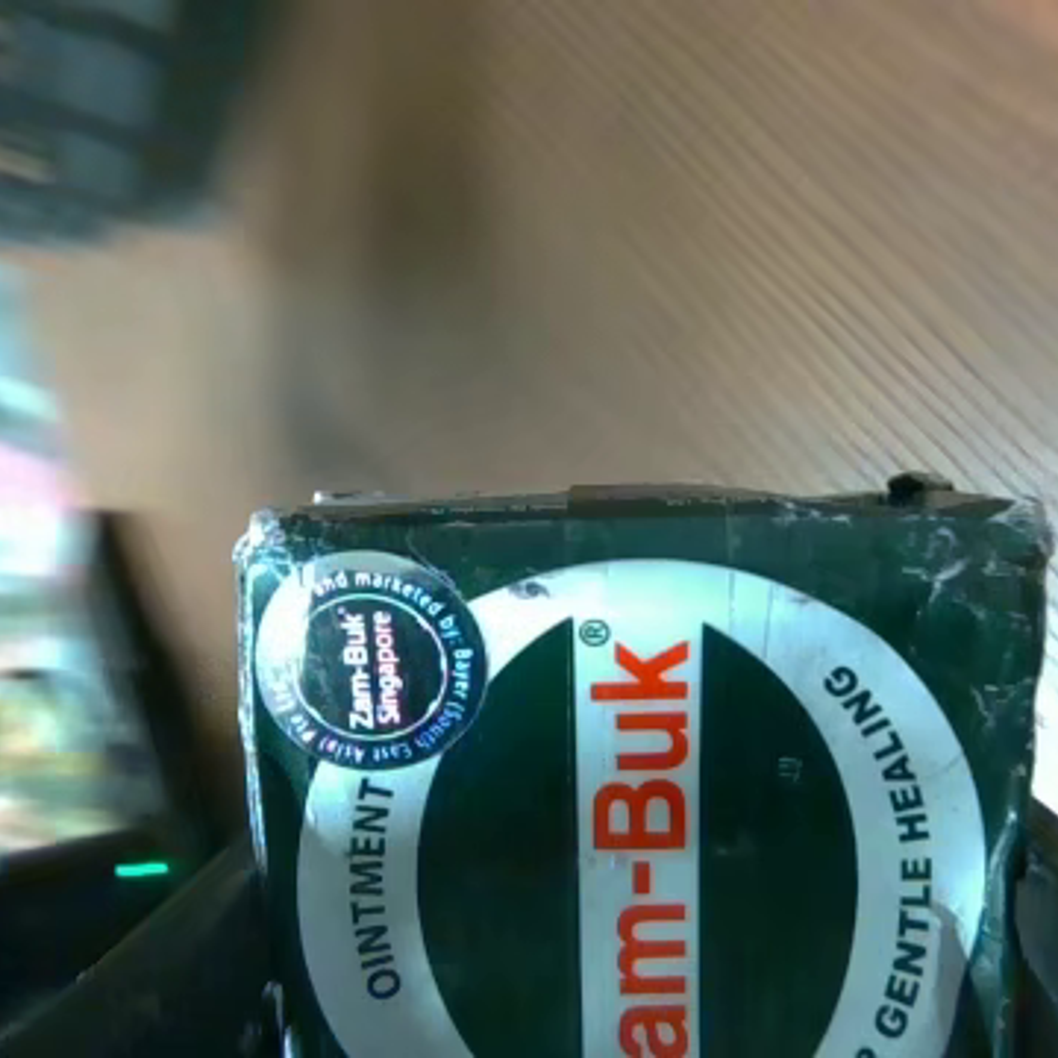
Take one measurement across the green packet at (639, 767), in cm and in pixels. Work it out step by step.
Physical size ~ 6.0 cm
Edge pixels: (248, 767), (1030, 767)
Size in pixels = 1030 - 248 = 782 px
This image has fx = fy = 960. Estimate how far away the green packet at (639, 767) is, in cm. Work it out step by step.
Depth = focal length * physical size / size in pixels = 960 * 6.0 / 782 = 7.4 cm
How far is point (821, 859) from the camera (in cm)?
7.4
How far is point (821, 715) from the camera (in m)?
0.07
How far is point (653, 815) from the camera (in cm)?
7.3
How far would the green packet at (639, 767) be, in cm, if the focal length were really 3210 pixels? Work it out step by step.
Depth = focal length * physical size / size in pixels = 3210 * 6.0 / 782 = 24.6 cm
